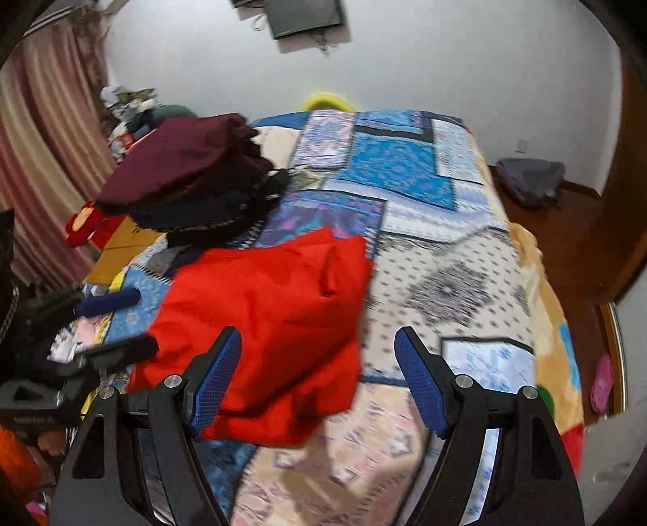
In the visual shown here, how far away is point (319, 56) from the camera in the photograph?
1.01 meters

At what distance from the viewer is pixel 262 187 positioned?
1.635ft

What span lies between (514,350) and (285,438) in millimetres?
222

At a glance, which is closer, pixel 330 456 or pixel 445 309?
pixel 330 456

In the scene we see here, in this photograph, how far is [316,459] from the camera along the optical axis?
15.4 centimetres

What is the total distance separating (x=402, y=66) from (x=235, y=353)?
4.880 ft

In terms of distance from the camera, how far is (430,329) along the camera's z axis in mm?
224

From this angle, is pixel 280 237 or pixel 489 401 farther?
pixel 280 237

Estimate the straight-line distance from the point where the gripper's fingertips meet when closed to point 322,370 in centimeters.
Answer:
8.0

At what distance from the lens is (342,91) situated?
1.17 meters

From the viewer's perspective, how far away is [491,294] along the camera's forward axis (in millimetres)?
225

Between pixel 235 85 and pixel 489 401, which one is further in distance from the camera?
pixel 235 85

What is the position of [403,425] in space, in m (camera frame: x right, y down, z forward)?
(0.068, 0.122, 0.156)

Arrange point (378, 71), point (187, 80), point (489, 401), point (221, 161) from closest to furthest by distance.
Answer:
point (489, 401) < point (221, 161) < point (378, 71) < point (187, 80)

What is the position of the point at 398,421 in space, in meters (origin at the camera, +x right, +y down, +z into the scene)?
(0.065, 0.119, 0.159)

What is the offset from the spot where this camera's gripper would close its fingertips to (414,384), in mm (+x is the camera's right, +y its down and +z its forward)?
(39, 11, -41)

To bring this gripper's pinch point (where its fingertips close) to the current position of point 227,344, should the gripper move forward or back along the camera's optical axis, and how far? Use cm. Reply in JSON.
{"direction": "back", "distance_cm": 3.1}

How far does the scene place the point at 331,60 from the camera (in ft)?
3.37

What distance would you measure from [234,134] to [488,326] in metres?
0.41

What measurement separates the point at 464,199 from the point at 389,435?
1.559 ft

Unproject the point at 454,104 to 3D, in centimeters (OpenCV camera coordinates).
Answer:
(78.4, -92.0, 101.9)

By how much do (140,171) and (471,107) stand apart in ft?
5.09

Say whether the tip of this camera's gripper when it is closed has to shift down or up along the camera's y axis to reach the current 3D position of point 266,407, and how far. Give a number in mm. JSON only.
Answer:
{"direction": "down", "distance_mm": 74}

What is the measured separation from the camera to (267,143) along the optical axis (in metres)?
0.66

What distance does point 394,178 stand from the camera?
0.51 meters

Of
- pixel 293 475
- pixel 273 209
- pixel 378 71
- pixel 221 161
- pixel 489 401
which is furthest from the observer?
pixel 378 71

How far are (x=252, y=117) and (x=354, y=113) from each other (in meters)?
1.08
